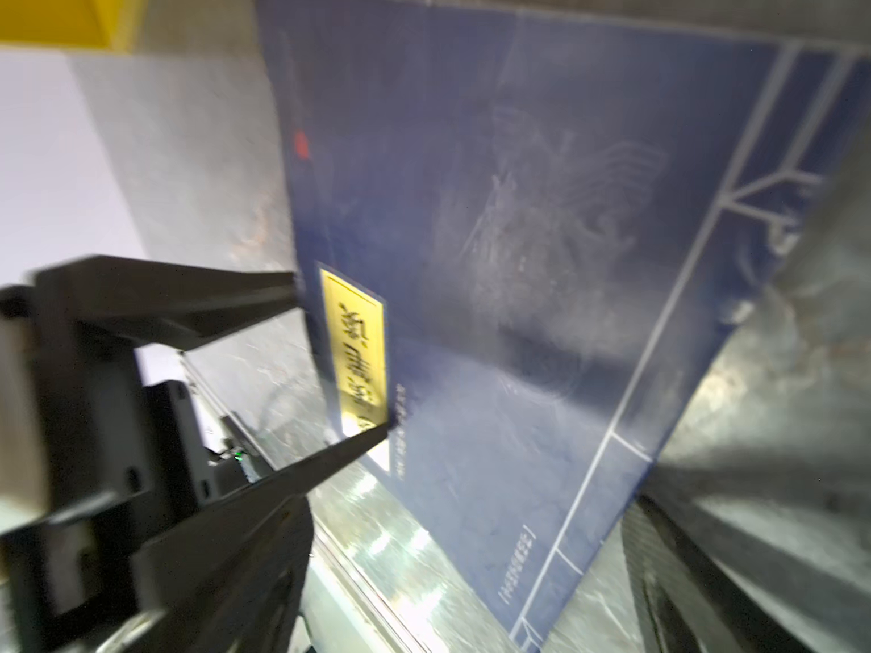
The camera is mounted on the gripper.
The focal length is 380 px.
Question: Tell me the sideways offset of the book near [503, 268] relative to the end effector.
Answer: 0.010 m to the right

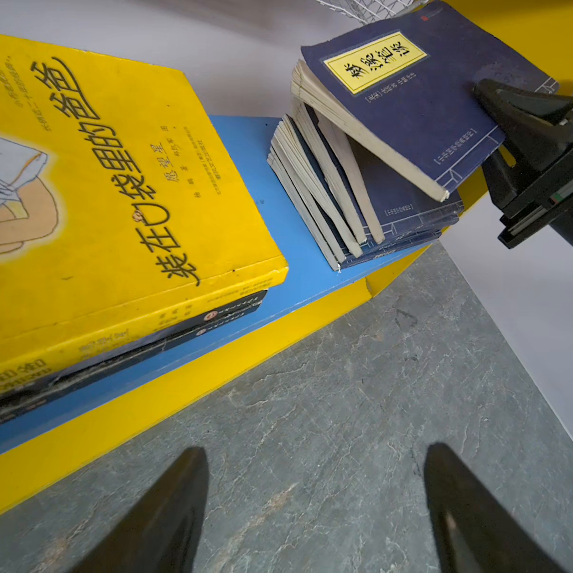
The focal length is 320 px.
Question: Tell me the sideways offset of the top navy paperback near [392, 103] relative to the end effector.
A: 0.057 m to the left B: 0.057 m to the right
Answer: B: 0.057 m to the right

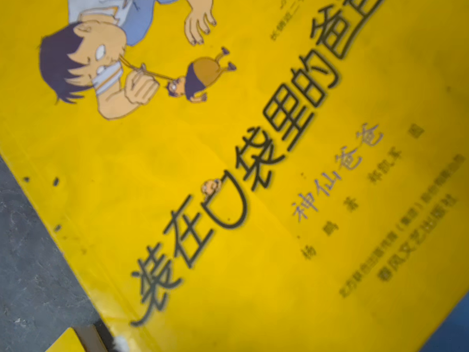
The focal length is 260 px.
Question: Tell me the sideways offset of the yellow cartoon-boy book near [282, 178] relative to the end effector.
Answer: 0.009 m to the right

